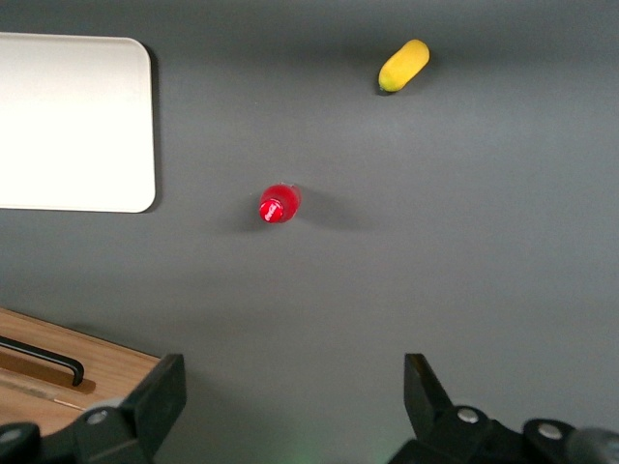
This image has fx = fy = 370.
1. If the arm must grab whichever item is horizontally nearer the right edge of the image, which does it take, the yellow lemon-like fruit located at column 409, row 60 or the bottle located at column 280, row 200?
the yellow lemon-like fruit
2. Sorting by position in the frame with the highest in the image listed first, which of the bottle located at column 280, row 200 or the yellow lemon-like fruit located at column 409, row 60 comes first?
the yellow lemon-like fruit
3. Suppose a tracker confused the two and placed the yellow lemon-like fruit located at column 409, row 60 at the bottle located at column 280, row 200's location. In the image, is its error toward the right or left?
left
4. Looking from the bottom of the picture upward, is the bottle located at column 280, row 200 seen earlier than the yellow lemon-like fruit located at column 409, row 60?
yes
